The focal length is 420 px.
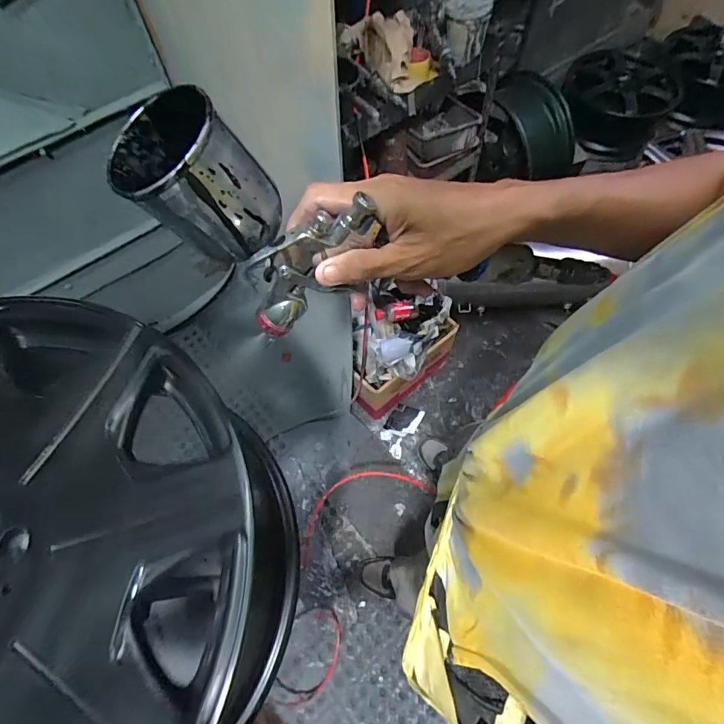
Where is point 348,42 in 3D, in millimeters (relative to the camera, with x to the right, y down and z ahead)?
(-33, -804, 1068)

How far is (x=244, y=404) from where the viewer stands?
1458mm

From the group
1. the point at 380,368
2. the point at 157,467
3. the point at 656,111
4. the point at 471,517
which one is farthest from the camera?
the point at 656,111

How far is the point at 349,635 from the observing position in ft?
3.896

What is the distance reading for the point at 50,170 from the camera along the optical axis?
3.111 ft

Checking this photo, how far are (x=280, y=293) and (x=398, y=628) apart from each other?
47.00 inches

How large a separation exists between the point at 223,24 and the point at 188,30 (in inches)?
4.19

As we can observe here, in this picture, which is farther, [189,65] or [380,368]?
[380,368]

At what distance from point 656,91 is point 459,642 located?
265.2cm

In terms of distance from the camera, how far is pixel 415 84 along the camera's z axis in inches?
41.78

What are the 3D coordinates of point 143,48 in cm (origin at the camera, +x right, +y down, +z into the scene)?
(-43.3, -62.1, 84.1)

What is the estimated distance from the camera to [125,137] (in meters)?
0.269

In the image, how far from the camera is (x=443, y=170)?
1.378 meters

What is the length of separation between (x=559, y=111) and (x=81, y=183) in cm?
163.9

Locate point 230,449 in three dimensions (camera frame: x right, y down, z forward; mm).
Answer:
(-119, 79, 382)

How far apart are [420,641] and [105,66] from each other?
43.81 inches

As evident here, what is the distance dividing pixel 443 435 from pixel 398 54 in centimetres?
109.4

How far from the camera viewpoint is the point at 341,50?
107.4 centimetres

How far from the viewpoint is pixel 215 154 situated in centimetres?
24.1

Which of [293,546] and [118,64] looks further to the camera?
[118,64]

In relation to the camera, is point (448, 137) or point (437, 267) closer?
point (437, 267)

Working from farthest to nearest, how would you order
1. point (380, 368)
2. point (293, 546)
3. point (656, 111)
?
1. point (656, 111)
2. point (380, 368)
3. point (293, 546)

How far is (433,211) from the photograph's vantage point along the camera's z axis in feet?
0.881
